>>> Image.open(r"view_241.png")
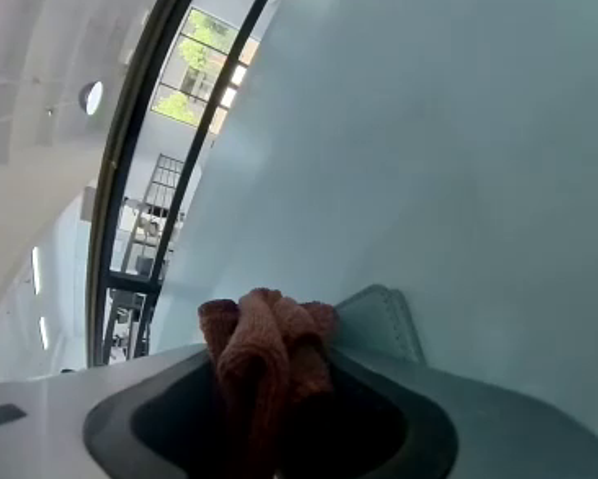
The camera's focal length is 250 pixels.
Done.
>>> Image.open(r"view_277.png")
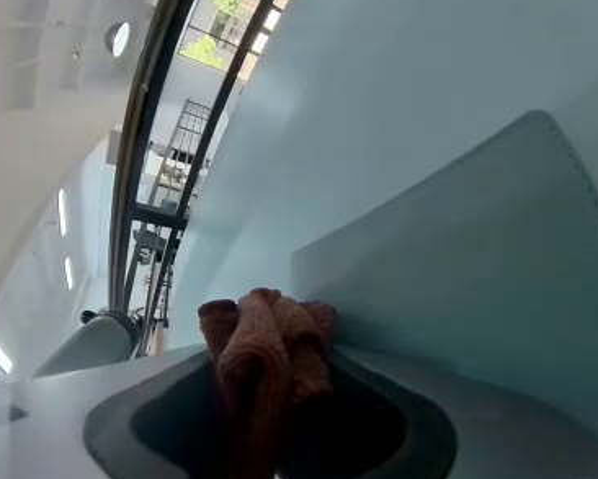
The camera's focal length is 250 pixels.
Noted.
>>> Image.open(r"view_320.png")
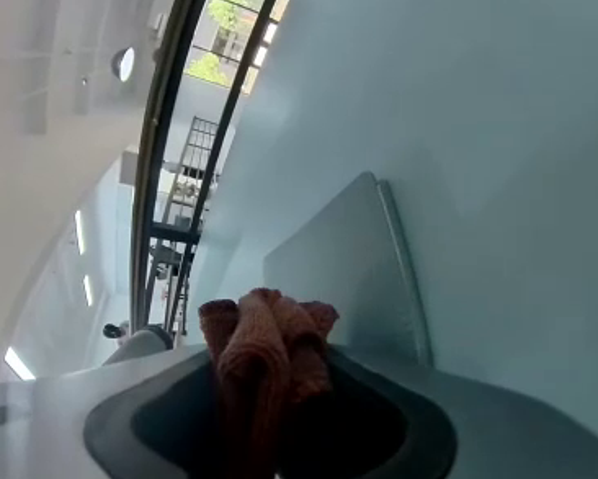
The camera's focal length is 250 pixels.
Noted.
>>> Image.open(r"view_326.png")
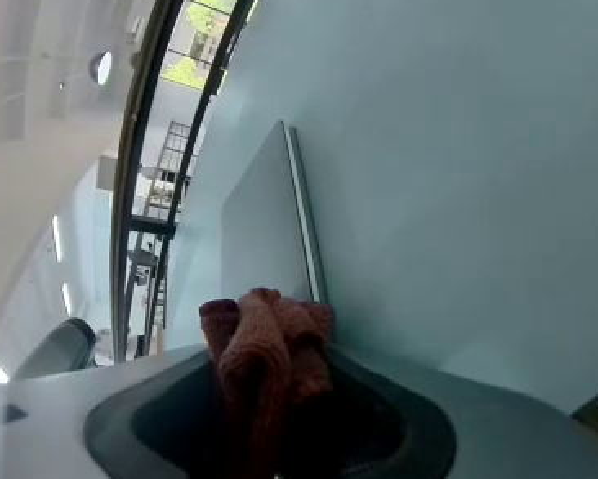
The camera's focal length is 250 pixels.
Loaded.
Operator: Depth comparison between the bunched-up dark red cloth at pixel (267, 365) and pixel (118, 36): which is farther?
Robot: pixel (118, 36)
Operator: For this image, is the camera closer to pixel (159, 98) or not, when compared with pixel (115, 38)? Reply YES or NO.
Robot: NO
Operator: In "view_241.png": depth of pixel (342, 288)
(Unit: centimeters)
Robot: 13.2 cm
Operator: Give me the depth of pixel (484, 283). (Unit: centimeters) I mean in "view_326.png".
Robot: 7.1 cm
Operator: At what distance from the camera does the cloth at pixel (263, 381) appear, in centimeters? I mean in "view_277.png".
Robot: 7.3 cm
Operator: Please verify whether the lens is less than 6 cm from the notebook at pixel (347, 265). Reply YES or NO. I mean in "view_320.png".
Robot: NO
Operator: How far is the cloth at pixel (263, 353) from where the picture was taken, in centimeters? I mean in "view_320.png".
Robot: 7.4 cm
